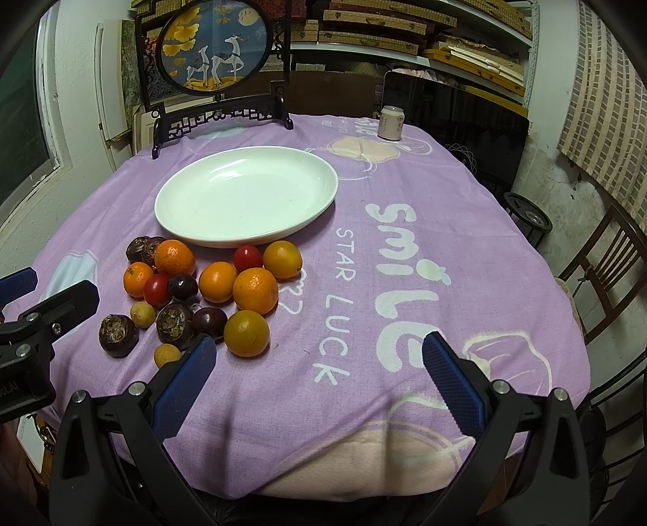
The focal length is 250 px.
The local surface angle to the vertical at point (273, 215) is 87 deg.
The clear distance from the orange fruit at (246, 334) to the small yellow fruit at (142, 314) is 82 mm.
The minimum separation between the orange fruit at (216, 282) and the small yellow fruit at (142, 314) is 50 mm.
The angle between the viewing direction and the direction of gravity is 46 deg.
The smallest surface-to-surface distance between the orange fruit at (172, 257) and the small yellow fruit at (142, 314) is 34 mm.
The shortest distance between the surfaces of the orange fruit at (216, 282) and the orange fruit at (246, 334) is 35 mm.
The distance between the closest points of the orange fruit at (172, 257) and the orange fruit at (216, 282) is 19 mm.
